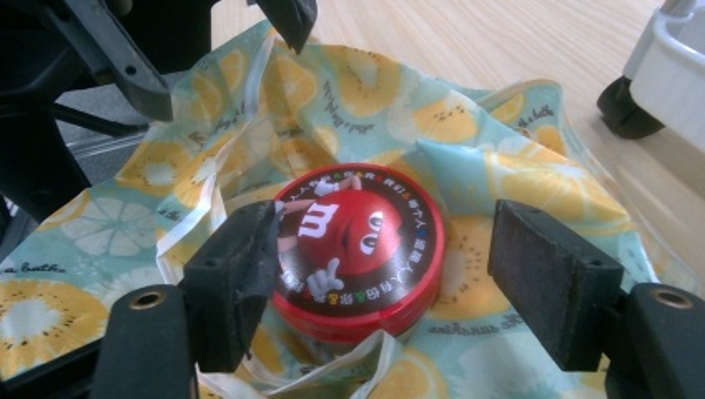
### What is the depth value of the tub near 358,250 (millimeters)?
about 112 mm

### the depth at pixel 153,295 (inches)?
about 2.5 in

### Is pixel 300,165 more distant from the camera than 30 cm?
nope

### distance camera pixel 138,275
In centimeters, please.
about 15.1 cm

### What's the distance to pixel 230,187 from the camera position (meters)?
about 0.184 m

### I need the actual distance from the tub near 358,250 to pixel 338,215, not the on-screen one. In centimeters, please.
about 1.5 cm

